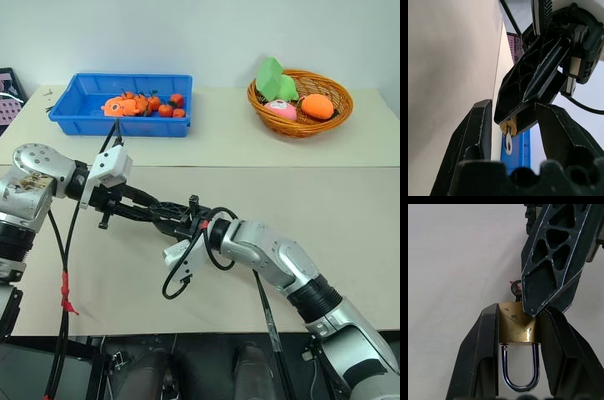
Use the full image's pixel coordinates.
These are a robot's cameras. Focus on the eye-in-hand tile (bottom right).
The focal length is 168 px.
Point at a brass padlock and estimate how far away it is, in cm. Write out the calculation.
Position in the image: (513, 323)
Endpoints: (518, 302), (519, 342)
Span in the image = sqrt((519 - 518)^2 + (342 - 302)^2) = 40 px
Real span: about 2.1 cm
Distance = focal length * real span / span in the image = 168 * 2.1 / 40 = 8.8 cm
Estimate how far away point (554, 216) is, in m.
0.073
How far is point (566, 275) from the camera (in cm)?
6.7
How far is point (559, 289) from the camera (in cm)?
6.8
